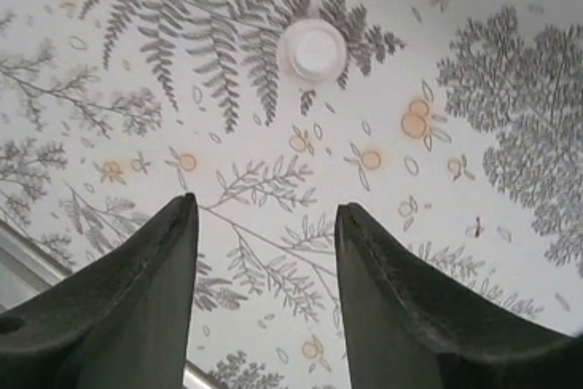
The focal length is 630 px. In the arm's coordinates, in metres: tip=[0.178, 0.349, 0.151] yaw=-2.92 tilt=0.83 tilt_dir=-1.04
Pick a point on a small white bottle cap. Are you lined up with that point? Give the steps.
Small white bottle cap: pixel (313, 47)
Where the gripper would land if lowered vertically: (368, 148)
Offset right in the picture ~ -0.025 m
Offset up in the picture ~ 0.045 m
Picture right, in the arm's axes = (cos(yaw), sin(yaw)) = (cos(-2.92), sin(-2.92)) = (-0.976, -0.220)
Picture up, in the arm's axes = (-sin(yaw), cos(yaw)) = (0.220, -0.976)
Move = offset right * picture right + offset up * picture up = -0.025 * (-0.976, -0.220) + 0.045 * (0.220, -0.976) = (0.034, -0.038) m
New position = tip + move = (0.178, 0.349) + (0.034, -0.038) = (0.212, 0.311) m
Length of the move = sqrt(0.034**2 + (-0.038)**2) = 0.051 m
Lined up (within 0.02 m)? 0.051 >= 0.02, so no
